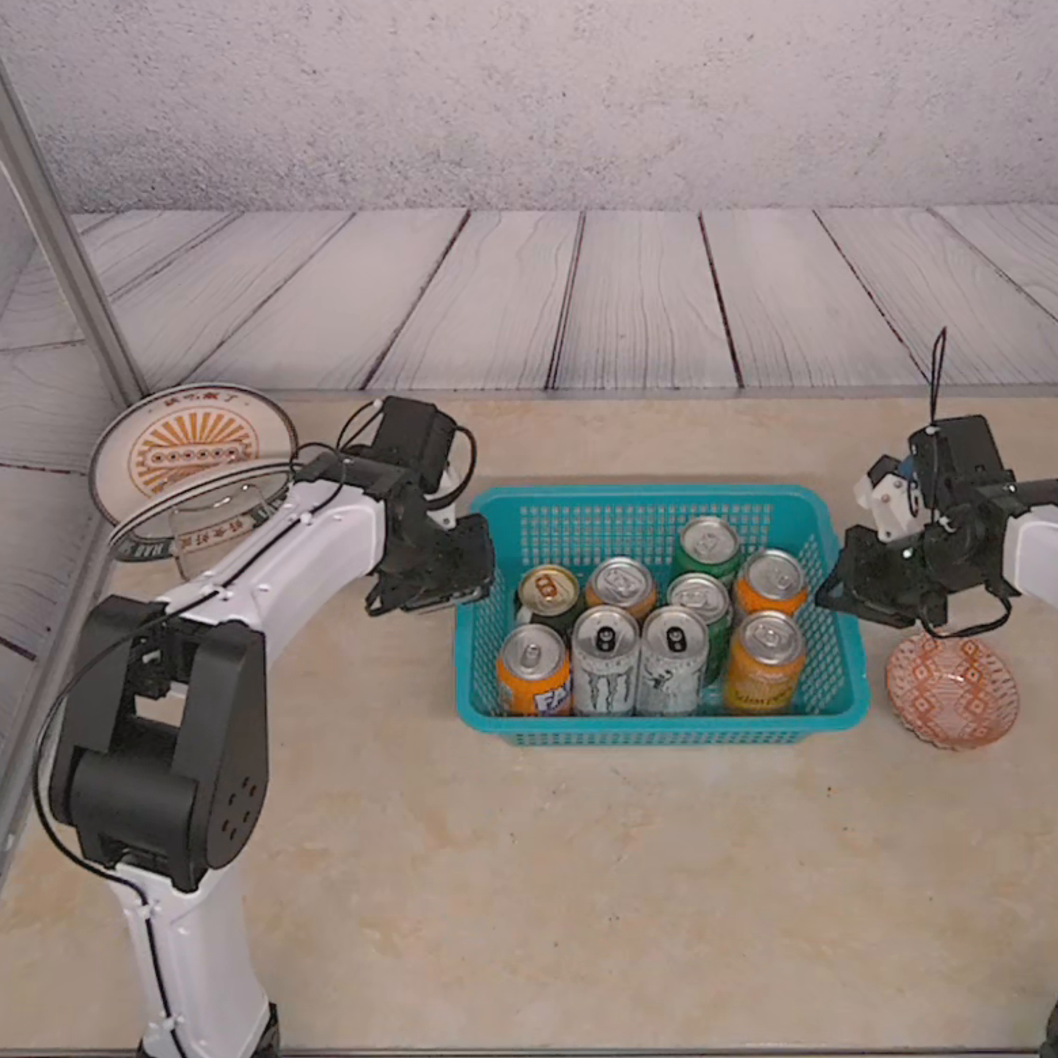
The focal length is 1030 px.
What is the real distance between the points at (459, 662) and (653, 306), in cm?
49.2
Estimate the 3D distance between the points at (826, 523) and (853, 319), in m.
0.307
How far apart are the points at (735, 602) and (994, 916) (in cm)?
33.0
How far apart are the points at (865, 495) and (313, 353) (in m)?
0.669
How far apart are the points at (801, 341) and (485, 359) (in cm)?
37.6
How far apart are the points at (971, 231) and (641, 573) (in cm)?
53.3
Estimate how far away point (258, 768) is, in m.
0.547
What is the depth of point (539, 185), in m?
1.051
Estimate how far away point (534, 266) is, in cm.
112.4
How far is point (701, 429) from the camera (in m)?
1.222
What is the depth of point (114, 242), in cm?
110.3
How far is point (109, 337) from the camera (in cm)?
117.9
